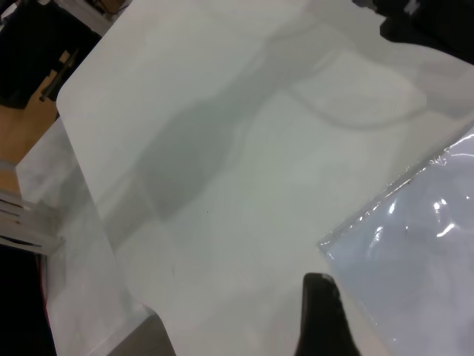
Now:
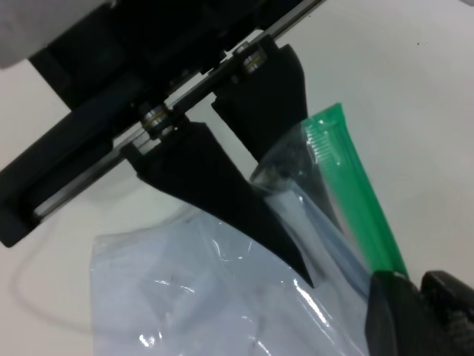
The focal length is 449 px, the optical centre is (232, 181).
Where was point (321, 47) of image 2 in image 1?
out of view
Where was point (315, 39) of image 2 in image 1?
out of view
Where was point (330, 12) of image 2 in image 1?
out of view
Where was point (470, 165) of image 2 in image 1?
out of view
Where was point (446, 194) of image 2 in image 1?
out of view
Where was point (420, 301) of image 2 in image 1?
on the gripper
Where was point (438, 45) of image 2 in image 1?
out of view
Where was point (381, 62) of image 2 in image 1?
out of view
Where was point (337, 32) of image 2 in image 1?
out of view
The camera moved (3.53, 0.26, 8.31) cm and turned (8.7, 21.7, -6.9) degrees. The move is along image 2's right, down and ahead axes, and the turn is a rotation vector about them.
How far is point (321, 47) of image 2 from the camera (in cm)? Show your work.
In image 1: out of view, so can't triangulate
Depth ≈ 34.3 cm
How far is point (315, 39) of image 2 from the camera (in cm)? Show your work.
In image 1: out of view, so can't triangulate
Depth ≈ 34.8 cm
